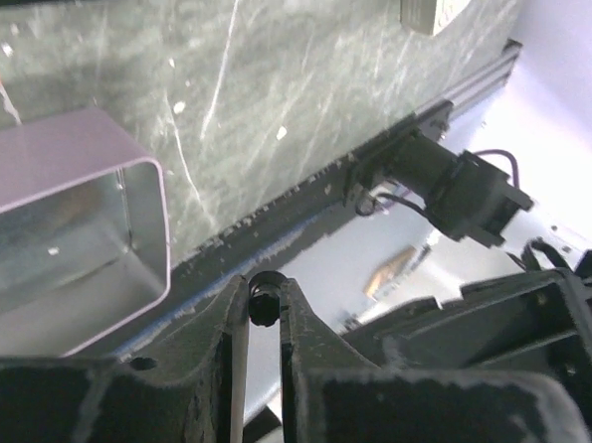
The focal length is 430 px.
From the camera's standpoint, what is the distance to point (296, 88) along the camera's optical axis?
327mm

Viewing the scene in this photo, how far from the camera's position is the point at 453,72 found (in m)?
0.52

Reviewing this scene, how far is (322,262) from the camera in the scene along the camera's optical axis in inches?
22.85

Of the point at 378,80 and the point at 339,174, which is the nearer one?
the point at 378,80

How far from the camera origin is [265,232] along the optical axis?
16.54 inches

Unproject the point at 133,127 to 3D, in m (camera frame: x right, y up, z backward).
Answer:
(-0.092, 0.053, -0.242)

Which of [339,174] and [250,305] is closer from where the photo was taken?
[250,305]

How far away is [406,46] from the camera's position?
408mm

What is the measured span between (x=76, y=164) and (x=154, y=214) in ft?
0.19

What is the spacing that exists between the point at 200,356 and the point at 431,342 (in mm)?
120

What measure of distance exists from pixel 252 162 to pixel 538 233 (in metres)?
0.32

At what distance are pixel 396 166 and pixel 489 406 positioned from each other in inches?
19.47

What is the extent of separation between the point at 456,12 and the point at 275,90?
175 millimetres

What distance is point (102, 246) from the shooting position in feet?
0.90

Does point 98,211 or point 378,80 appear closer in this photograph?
point 98,211

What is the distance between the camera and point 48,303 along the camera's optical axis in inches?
10.64

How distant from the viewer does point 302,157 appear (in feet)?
1.29

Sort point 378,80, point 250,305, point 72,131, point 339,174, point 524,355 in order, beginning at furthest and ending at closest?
1. point 339,174
2. point 378,80
3. point 72,131
4. point 524,355
5. point 250,305

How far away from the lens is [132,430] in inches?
1.35

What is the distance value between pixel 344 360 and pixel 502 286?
5.48 inches

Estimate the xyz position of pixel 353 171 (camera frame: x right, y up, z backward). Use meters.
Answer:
(0.062, 0.054, -0.465)

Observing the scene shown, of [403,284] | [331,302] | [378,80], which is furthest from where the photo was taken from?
[403,284]

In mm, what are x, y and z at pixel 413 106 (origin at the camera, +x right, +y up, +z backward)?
(135, 132, -498)
